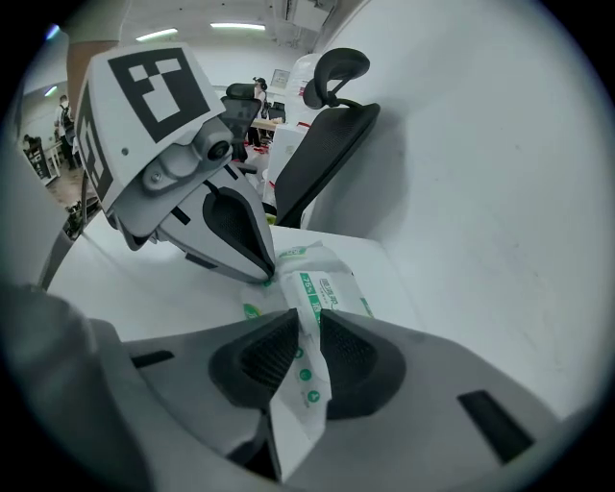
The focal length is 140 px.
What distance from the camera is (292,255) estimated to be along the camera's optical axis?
0.169m

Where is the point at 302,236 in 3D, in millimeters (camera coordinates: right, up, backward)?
(-12, 11, -252)

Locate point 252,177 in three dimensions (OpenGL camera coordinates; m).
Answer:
(-0.467, 0.542, -1.094)

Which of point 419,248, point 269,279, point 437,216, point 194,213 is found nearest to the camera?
point 194,213

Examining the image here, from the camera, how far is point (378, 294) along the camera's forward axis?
0.219 m

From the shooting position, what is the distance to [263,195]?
102.7 cm

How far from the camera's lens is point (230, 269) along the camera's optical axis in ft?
0.365

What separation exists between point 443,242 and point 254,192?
0.918 ft

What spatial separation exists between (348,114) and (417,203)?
0.835 feet

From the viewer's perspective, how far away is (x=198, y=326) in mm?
114

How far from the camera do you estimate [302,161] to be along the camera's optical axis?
448 millimetres

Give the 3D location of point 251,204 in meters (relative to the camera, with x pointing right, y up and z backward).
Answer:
(-0.057, 0.038, -0.136)

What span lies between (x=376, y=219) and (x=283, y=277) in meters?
0.295

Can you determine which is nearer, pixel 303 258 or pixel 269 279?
pixel 269 279

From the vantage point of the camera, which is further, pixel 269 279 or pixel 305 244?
pixel 305 244

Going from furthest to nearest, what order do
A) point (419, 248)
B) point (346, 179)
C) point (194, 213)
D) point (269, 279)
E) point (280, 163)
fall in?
point (280, 163) → point (346, 179) → point (419, 248) → point (269, 279) → point (194, 213)

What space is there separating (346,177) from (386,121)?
9.02 inches

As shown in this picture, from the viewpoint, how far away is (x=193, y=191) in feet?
0.292

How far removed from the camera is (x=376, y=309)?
198 millimetres

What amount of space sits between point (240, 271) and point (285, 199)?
14.62 inches

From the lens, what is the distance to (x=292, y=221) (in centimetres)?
40.9

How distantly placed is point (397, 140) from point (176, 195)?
42.1cm

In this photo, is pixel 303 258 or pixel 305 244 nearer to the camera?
pixel 303 258
